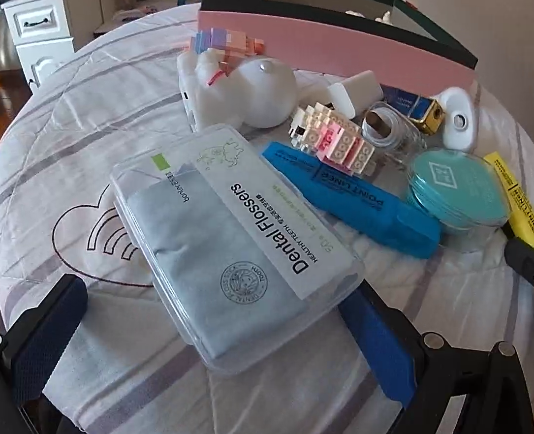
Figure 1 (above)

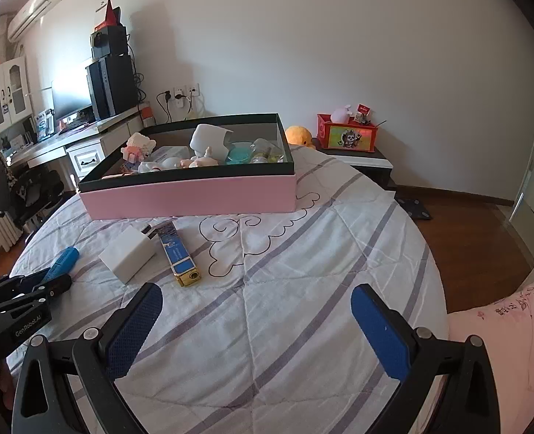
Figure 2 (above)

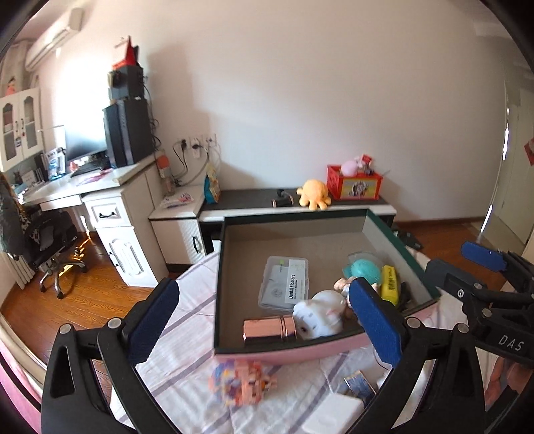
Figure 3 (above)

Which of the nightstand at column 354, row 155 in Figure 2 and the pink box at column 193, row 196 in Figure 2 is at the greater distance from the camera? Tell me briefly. I think the nightstand.
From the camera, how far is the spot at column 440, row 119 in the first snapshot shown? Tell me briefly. It's roughly 164 mm from the lens.
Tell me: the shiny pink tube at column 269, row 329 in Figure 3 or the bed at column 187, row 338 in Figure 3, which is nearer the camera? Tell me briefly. Going with the shiny pink tube.
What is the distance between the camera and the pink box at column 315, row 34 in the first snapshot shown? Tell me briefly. I'd estimate 219 mm.
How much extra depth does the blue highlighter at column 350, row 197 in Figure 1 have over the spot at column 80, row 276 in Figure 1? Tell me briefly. Something like 36 mm.
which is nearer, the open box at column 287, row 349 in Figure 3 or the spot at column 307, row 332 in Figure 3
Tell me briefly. The nearer one is the open box at column 287, row 349 in Figure 3.
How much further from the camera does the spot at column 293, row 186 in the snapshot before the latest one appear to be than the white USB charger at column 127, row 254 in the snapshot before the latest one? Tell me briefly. Looks like 58 mm.
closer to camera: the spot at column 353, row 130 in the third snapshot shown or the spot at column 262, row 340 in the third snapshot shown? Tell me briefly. The nearer one is the spot at column 262, row 340 in the third snapshot shown.
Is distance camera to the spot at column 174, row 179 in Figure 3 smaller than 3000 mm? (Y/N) Y
